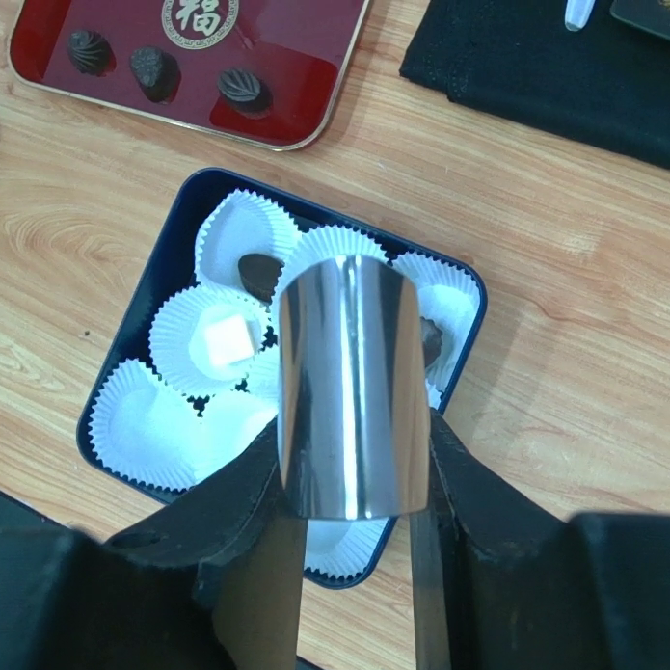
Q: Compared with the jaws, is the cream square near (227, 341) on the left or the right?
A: left
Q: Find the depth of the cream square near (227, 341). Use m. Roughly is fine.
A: 0.38
